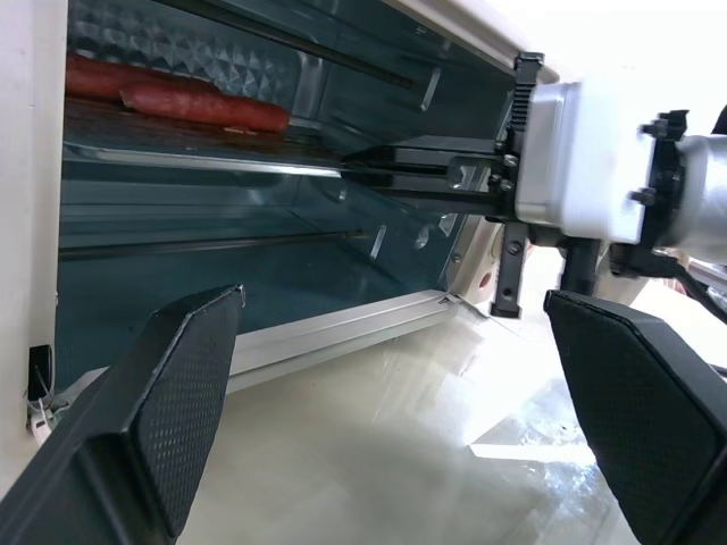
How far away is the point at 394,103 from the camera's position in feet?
1.14

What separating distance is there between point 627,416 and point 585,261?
0.11 m

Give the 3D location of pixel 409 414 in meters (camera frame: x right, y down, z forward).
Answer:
(0.028, 0.083, 0.263)

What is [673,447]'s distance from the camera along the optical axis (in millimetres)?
63

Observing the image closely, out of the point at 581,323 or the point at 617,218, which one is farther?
the point at 617,218

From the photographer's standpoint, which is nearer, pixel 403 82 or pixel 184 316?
pixel 184 316

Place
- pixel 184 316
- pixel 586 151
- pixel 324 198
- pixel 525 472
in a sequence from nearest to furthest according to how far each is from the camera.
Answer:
pixel 184 316 → pixel 586 151 → pixel 525 472 → pixel 324 198

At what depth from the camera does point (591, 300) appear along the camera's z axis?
9.1 cm

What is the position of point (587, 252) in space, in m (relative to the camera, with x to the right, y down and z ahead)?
(0.082, -0.008, 0.163)

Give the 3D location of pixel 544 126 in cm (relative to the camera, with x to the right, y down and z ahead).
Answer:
(5.9, -4.8, 14.5)

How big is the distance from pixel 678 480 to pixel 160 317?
0.272 ft

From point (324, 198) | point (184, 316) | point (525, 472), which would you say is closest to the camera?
point (184, 316)

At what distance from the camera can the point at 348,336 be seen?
243 millimetres

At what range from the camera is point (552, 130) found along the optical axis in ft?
0.46

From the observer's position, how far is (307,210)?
419 millimetres

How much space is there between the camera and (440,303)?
0.32 m

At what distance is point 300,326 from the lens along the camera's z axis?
23.0 centimetres

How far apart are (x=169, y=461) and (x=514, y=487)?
0.22 m

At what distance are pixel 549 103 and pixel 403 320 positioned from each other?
0.16 m

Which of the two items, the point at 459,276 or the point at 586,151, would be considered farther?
the point at 459,276

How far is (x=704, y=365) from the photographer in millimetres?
67

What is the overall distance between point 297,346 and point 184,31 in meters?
0.23

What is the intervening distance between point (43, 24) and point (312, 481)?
0.19 metres
